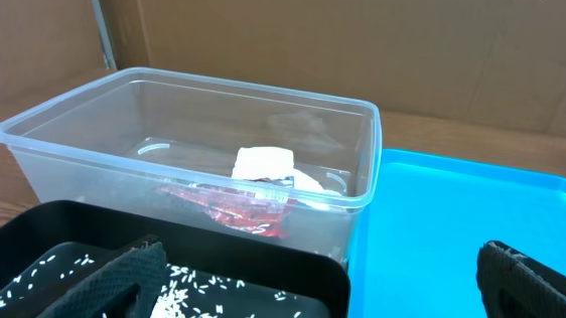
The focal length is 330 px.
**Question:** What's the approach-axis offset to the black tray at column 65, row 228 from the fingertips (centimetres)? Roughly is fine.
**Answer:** Roughly 15 cm.

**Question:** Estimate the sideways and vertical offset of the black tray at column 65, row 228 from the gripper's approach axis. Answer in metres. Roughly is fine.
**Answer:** Left 0.23 m / down 0.13 m.

